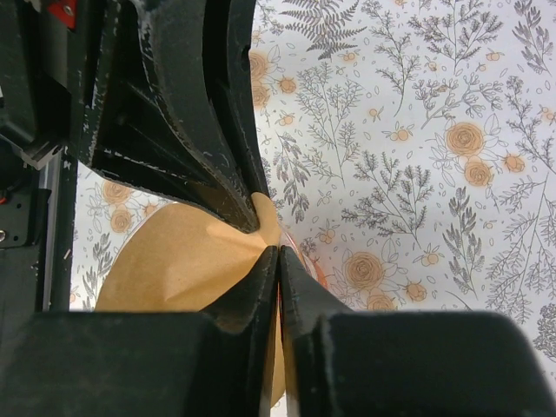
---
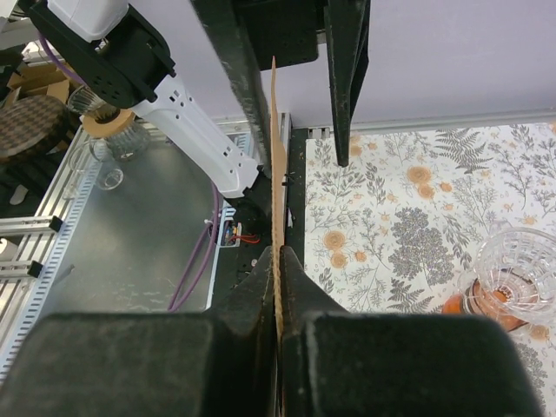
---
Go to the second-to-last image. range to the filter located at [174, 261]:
0.17 m
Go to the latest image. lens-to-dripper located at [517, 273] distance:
0.40 m
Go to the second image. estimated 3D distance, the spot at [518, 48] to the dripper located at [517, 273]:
0.50 m
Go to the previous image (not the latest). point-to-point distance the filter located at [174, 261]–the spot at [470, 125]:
0.35 m
